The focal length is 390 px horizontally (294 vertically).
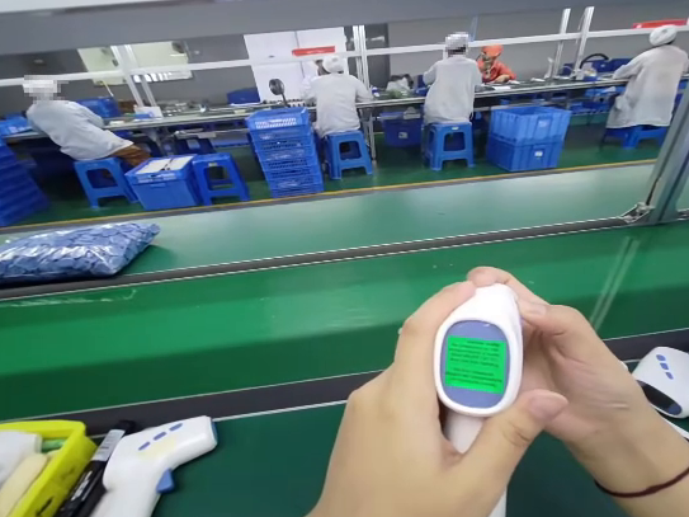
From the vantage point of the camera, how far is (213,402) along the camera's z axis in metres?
0.43

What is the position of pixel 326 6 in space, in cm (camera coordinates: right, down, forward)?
(-2.9, -55.0, 63.1)

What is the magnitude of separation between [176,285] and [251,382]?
9.79 inches

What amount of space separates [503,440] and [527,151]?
382.2 centimetres

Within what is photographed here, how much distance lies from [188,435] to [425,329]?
1.097 feet

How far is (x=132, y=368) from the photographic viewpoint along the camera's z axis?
1.734 ft

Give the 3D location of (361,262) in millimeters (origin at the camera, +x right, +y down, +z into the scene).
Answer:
(30, 7, 649)

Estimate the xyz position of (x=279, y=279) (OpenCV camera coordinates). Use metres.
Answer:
(-0.100, 0.042, 0.621)

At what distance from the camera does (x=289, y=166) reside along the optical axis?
3.26 meters

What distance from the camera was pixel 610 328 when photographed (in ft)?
3.24

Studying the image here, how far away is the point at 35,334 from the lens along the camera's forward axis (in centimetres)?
58.0

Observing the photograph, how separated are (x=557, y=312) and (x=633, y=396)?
0.07m

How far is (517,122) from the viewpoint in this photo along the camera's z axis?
3.29 metres

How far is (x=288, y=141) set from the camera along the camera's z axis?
304.6 centimetres

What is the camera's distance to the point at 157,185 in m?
3.37

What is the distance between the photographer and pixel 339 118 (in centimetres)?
356.2

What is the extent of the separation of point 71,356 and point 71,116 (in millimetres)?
3821
